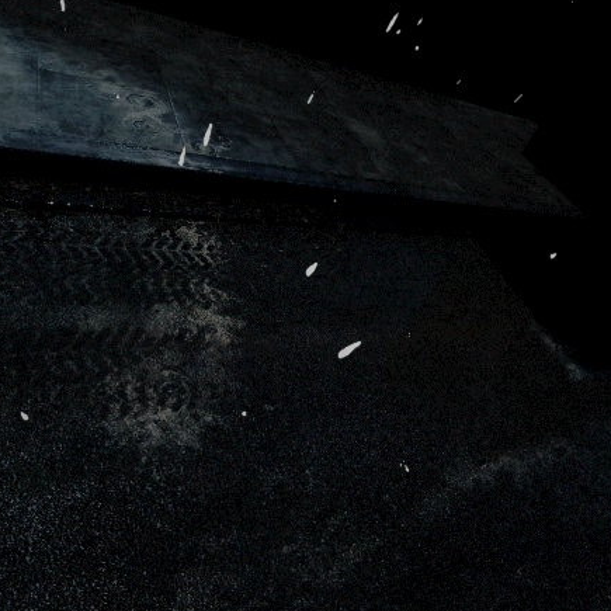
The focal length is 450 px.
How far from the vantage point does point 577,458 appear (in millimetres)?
3749

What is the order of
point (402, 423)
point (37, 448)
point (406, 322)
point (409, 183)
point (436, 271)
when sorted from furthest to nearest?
point (409, 183)
point (436, 271)
point (406, 322)
point (402, 423)
point (37, 448)

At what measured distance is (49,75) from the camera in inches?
197

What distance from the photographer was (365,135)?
6.71 metres

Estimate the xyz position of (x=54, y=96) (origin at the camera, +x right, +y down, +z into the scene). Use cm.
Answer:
(-241, -203, 475)

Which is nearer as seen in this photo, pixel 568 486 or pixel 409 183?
pixel 568 486

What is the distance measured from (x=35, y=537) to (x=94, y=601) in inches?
17.3

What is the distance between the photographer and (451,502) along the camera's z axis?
311 cm

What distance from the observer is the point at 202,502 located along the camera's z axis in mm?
2674

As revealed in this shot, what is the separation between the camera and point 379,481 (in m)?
3.07

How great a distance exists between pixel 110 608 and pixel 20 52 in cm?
541

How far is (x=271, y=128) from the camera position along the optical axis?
583 centimetres

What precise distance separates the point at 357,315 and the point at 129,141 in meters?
2.77

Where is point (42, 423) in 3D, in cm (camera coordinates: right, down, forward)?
(-149, 68, 276)

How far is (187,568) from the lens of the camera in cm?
242

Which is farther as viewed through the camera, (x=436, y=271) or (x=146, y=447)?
(x=436, y=271)

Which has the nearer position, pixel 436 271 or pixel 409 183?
pixel 436 271

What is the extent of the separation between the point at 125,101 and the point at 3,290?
108 inches

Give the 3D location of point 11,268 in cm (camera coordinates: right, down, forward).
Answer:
(-206, -25, 347)

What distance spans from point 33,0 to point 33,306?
5.02 m

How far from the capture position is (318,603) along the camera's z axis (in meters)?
2.45

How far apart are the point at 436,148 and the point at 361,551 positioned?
21.2 ft

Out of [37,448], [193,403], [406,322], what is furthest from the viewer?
[406,322]
